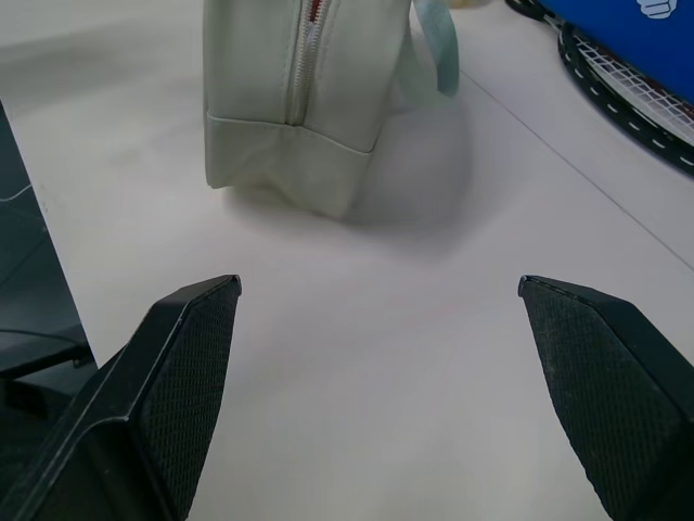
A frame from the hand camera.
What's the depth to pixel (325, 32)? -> 20.8 centimeters
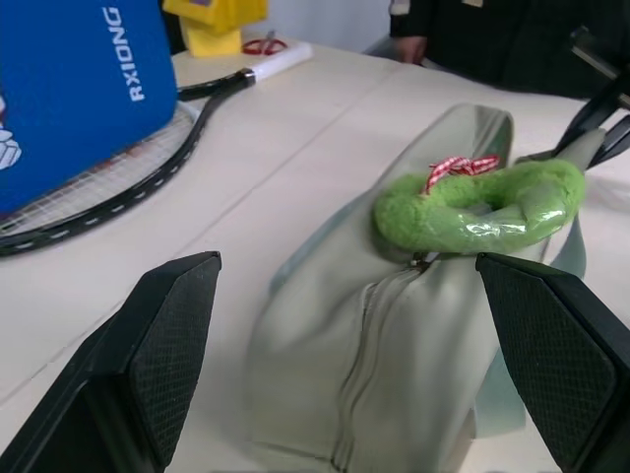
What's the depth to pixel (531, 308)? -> 7.8 centimeters
